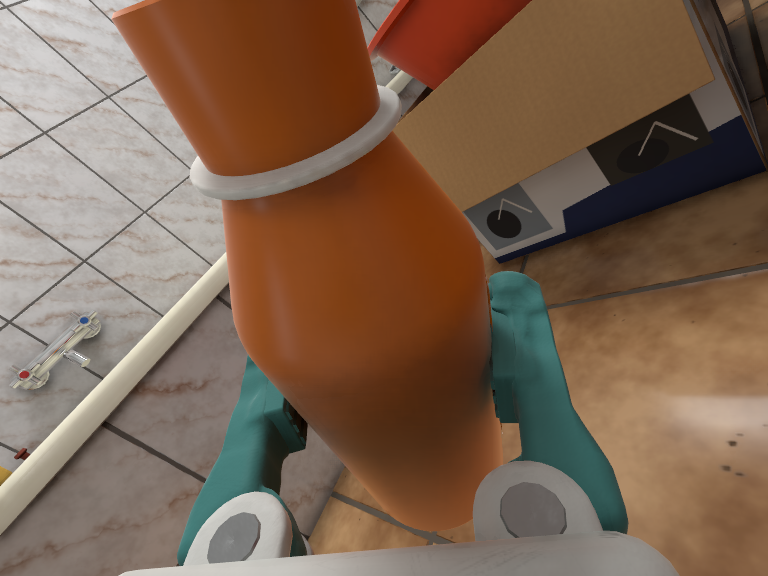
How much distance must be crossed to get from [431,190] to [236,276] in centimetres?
3.7

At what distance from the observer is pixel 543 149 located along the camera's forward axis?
44.8 cm

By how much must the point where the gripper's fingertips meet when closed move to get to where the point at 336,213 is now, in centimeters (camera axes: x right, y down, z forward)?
(-1.0, -2.3, -6.8)

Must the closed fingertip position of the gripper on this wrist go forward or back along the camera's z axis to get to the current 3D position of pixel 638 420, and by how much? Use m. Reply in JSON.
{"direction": "forward", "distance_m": 0.227}

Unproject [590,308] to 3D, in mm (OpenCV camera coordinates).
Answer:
(265, 26, 480)

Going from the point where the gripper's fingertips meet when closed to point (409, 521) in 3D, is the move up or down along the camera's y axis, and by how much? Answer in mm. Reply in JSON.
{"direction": "down", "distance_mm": 68}

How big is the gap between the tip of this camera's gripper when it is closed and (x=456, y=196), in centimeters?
46.6

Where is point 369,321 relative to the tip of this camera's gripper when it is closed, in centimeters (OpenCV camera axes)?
(-0.6, -0.6, -6.3)

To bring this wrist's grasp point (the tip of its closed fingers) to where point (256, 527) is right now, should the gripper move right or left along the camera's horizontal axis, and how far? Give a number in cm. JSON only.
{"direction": "left", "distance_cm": 2.5}

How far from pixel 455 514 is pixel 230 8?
13.8cm

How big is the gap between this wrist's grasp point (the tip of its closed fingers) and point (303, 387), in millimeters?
59

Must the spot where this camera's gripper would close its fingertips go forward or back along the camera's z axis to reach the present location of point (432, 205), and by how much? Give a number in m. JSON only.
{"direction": "back", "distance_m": 0.058}

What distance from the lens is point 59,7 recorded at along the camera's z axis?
3.592 feet

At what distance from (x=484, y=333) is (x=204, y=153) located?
61 mm

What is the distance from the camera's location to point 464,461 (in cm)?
9.9

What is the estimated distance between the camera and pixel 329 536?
0.541 m

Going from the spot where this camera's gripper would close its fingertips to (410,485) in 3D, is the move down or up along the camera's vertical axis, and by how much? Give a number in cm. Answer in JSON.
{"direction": "down", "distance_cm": 4.0}

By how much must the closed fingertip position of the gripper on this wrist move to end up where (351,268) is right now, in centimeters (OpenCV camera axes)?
(-0.8, -1.5, -6.6)

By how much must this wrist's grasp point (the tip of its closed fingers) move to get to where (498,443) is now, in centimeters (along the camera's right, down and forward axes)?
(3.4, 3.9, -0.1)

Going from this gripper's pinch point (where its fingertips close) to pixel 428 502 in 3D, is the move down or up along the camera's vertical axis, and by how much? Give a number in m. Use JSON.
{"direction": "down", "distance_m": 0.051}
